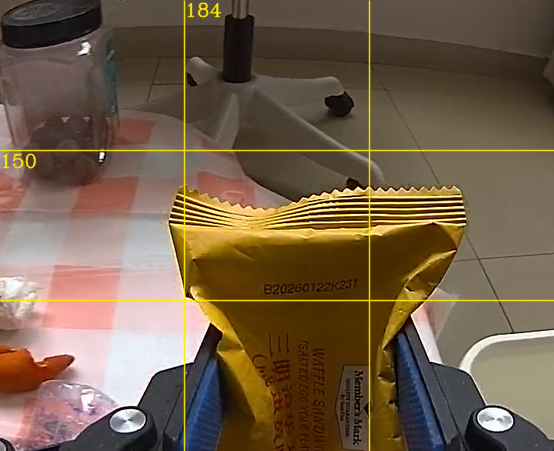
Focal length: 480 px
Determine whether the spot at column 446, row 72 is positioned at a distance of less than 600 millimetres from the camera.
No.
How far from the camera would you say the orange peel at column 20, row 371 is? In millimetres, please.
263 millimetres.
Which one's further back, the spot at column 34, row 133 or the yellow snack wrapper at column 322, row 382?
The spot at column 34, row 133.
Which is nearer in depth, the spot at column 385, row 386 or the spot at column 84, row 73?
The spot at column 385, row 386.
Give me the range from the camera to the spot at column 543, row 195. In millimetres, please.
918 millimetres.
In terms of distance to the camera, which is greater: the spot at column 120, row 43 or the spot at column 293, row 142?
The spot at column 120, row 43.
